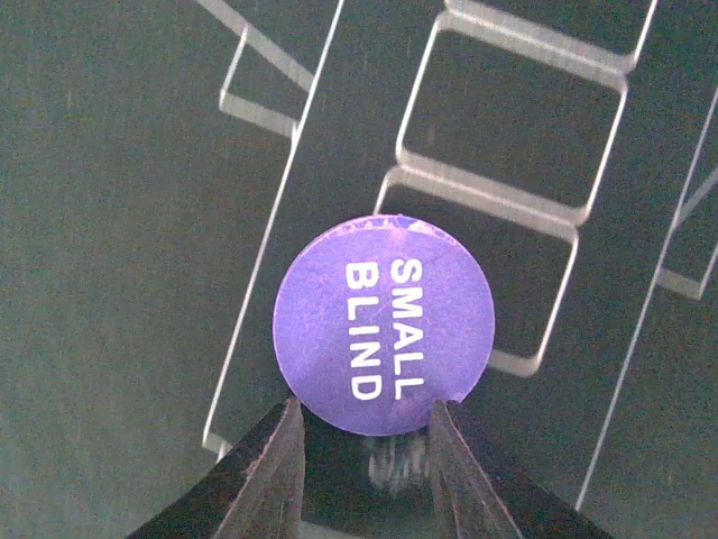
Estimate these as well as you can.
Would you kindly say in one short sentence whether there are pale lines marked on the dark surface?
Yes, there are pale lines marked on the dark surface.
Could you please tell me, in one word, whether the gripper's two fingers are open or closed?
Open
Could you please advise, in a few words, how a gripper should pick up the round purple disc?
Gently grip its opposite edges.
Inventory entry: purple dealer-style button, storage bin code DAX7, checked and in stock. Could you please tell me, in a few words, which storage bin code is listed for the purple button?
Bin code DAX7
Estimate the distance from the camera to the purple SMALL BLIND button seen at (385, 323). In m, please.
Maybe 0.088 m.
